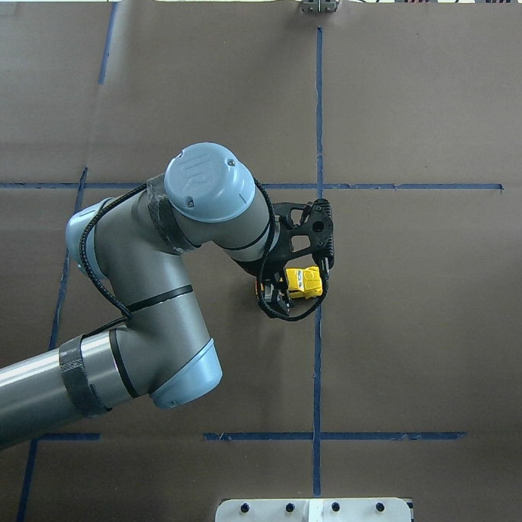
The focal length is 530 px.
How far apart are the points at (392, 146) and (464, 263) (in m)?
0.242
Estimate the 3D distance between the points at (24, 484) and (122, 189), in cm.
46.1
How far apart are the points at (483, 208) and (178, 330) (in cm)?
56.6
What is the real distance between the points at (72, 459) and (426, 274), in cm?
58.3
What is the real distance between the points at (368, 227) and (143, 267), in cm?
43.4
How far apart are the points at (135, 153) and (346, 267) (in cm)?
41.9
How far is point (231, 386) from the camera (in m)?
0.782
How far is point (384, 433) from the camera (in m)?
0.761
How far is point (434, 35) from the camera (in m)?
1.019
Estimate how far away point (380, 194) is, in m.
0.894
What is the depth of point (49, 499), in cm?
72.3
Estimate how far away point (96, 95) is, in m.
0.961
